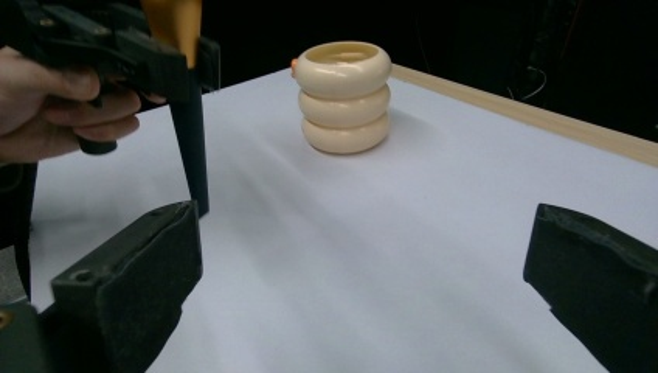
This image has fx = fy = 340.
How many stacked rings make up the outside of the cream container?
Three
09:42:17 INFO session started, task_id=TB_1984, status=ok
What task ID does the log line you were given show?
TB_1984
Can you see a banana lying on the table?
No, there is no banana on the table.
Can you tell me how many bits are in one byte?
Eight bits
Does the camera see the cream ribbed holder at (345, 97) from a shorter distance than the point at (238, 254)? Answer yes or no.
no
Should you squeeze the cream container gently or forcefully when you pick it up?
Gently
